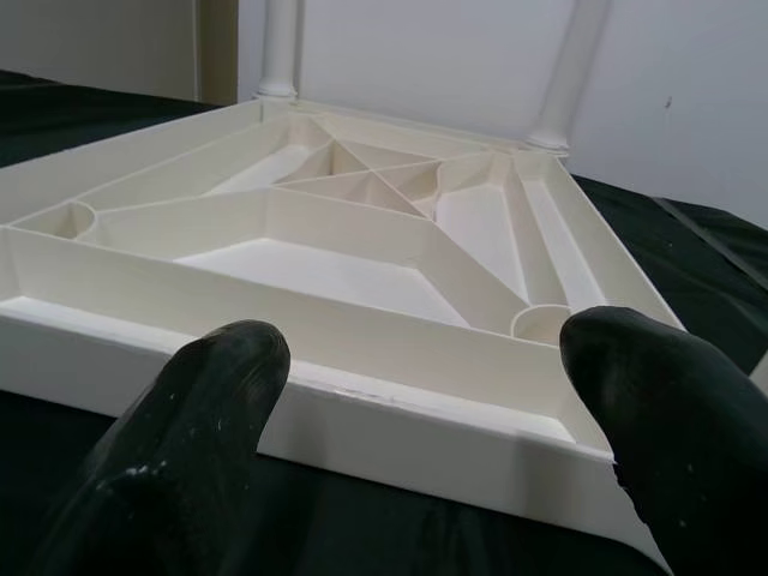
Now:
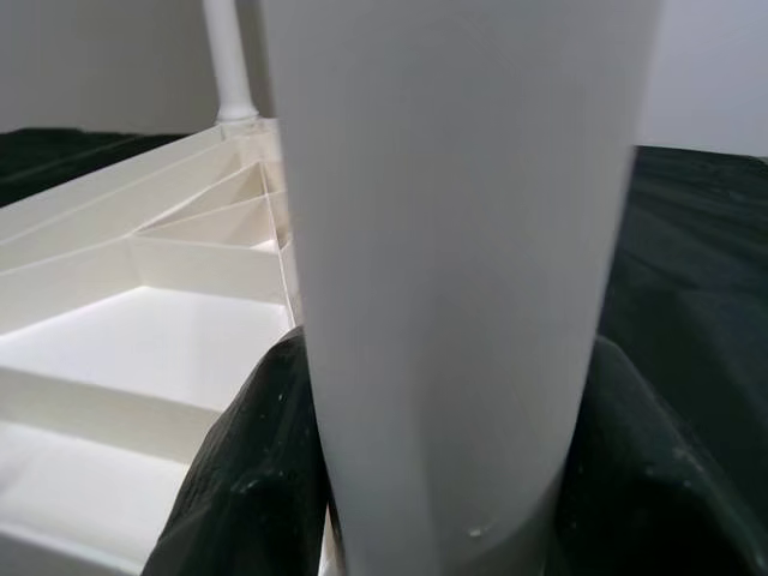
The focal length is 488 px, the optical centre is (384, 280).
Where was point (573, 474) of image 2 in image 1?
out of view
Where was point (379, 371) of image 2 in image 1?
out of view
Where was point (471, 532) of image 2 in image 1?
out of view
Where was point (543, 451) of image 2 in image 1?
out of view
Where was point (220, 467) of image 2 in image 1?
on the gripper
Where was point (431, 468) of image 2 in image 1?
out of view
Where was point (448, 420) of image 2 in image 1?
out of view
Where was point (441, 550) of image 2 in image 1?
out of view
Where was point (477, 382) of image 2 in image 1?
out of view
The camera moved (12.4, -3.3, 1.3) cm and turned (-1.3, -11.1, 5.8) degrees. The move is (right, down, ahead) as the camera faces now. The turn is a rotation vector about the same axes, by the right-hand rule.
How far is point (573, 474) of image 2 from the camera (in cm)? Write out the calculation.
In image 1: out of view, so can't triangulate
Depth by eye ~ 5.9 cm
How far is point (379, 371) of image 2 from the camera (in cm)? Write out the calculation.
In image 1: out of view, so can't triangulate
Depth by eye ~ 5.5 cm
